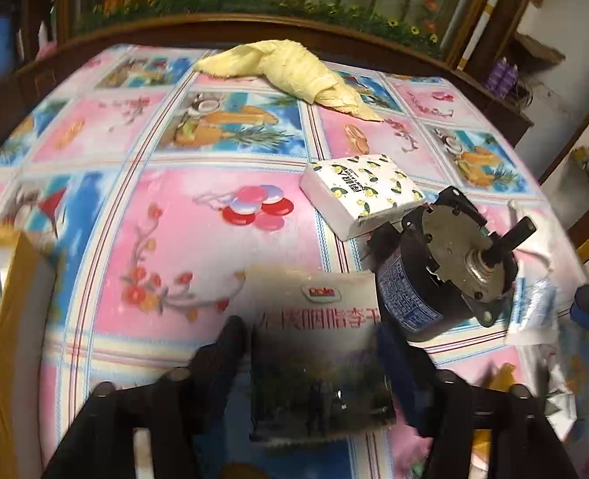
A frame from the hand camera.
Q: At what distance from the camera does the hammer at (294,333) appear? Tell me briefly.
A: I can't answer that: there isn't a hammer in the photo.
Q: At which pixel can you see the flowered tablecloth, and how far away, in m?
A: (173,215), 0.16 meters
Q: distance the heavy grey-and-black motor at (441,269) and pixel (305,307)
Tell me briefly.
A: About 0.06 meters apart.
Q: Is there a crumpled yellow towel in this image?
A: Yes
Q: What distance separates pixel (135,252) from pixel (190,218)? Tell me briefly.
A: Approximately 0.04 meters.
